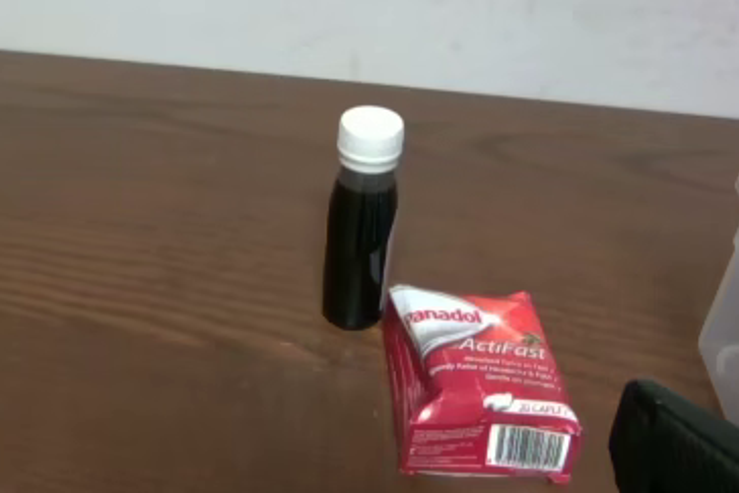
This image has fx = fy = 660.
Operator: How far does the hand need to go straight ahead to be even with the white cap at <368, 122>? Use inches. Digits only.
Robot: 8.4
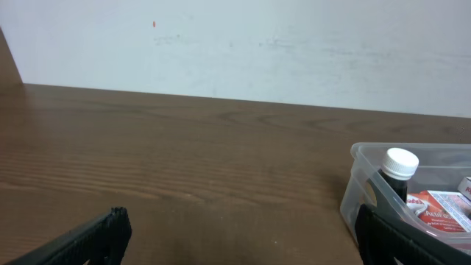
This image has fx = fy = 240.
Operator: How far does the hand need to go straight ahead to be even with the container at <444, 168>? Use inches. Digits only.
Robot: 8.0
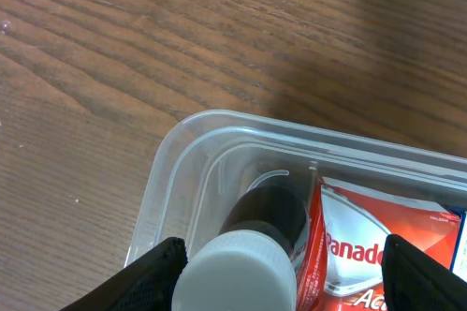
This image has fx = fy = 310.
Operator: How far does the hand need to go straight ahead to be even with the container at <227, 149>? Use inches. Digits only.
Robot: 3.9
